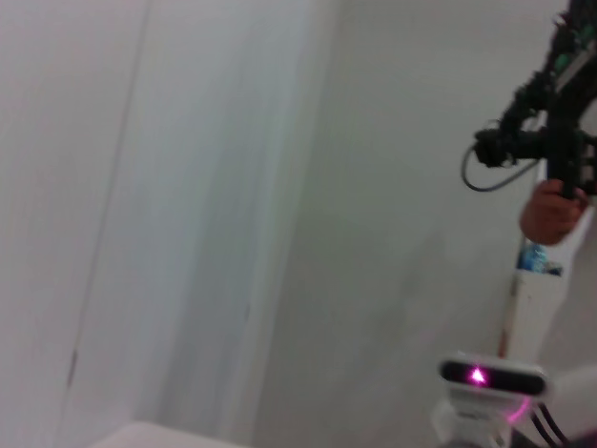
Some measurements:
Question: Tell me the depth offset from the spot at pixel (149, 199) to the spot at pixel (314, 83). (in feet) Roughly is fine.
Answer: 3

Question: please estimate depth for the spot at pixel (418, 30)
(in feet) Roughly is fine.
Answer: 6

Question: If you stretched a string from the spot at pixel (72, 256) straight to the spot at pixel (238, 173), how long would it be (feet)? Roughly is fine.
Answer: 2

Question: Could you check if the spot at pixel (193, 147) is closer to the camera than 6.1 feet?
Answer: Yes.

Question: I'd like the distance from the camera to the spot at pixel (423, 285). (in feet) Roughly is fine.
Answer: 6

